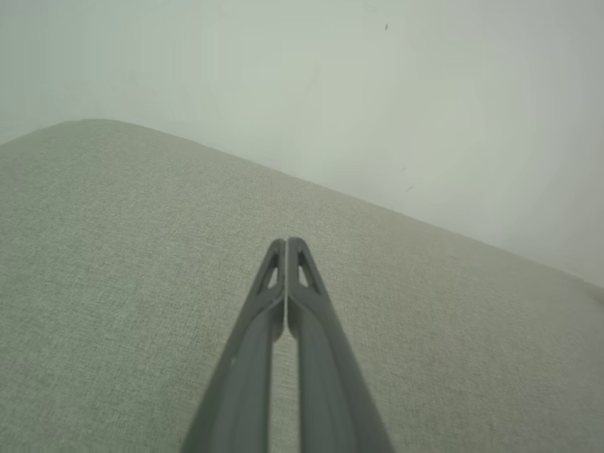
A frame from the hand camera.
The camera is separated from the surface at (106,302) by 8 inches.
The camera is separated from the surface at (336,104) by 23 inches.
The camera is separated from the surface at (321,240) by 13 inches.
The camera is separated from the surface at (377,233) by 15 inches.
